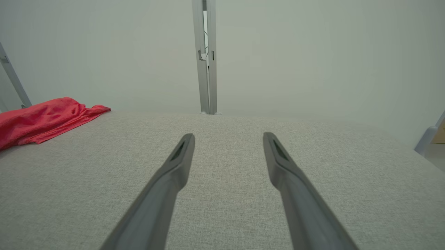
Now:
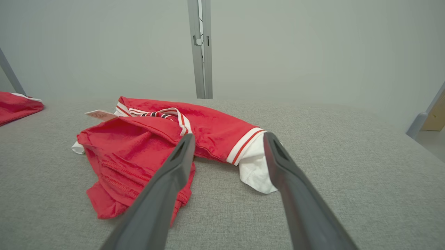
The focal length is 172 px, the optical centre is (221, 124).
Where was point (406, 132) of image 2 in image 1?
[415, 149]
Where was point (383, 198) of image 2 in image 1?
[400, 231]
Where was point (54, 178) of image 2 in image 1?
[54, 204]
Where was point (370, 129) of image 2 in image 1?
[381, 150]
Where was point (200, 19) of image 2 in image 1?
[205, 33]
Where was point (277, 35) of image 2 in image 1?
[282, 50]
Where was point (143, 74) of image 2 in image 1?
[148, 87]
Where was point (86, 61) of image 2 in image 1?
[91, 74]
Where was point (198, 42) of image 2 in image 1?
[203, 57]
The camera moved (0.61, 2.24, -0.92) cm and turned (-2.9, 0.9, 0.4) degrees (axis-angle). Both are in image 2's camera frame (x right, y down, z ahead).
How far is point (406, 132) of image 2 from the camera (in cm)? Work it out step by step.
Match in image 1: (415, 149)
Lens distortion: too large to triangulate
Estimated depth ≈ 77.0 cm
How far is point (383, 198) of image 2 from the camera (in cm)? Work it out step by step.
Match in image 1: (400, 231)
Lens distortion: too large to triangulate
Estimated depth ≈ 21.3 cm
